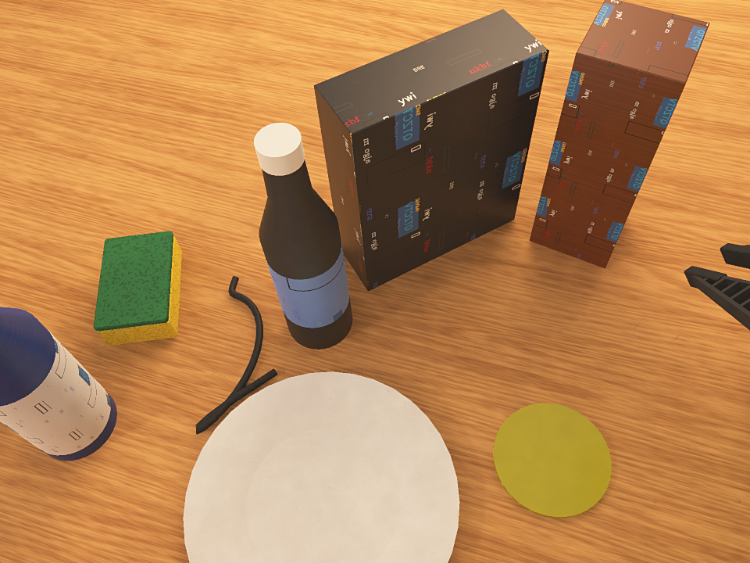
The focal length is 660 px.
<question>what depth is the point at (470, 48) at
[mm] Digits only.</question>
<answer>498</answer>
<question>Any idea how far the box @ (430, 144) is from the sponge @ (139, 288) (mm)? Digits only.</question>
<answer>294</answer>
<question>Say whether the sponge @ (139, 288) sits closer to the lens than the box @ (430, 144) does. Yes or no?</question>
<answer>no</answer>
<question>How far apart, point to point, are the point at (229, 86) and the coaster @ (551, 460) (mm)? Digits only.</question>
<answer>558</answer>
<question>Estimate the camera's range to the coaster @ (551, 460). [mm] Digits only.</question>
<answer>527</answer>
